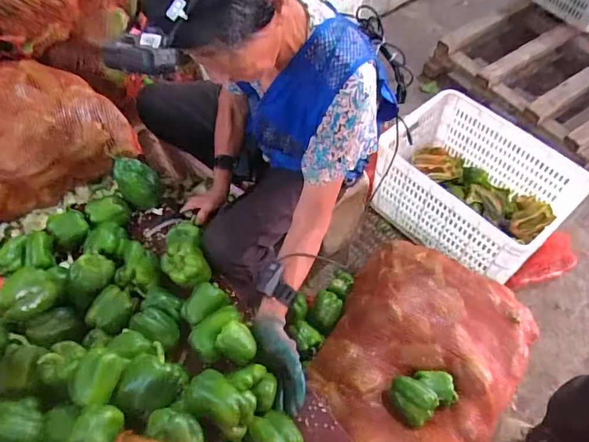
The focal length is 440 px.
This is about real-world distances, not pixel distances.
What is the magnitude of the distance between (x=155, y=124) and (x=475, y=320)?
40.89 inches

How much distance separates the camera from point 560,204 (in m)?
1.233

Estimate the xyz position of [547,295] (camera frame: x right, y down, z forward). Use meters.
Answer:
(0.759, 0.228, 1.259)

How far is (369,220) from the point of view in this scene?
1.419 metres

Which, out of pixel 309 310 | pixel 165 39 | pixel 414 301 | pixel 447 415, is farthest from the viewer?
pixel 309 310

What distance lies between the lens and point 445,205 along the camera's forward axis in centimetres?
118.2

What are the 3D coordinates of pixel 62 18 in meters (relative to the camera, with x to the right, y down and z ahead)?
(-0.536, -0.463, 1.088)

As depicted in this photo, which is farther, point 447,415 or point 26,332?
point 447,415

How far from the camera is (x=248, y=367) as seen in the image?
785 millimetres

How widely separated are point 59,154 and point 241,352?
61.4 cm

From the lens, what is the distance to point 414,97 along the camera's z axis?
181.5 cm

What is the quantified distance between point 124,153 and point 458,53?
133.1 cm

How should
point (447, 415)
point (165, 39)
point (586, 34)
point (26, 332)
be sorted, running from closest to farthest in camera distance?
point (165, 39)
point (26, 332)
point (447, 415)
point (586, 34)

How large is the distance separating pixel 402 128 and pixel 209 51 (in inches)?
33.93

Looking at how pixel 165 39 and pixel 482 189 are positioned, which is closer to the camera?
pixel 165 39

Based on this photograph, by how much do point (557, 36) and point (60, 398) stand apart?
6.418 feet

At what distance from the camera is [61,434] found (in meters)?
0.666

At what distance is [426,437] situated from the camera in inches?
34.82

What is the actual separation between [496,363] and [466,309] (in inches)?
5.71

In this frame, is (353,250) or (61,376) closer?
(61,376)

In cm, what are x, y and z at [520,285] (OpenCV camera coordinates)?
(68.1, 20.1, 126.9)

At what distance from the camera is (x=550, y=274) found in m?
1.276

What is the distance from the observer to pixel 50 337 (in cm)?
83.6
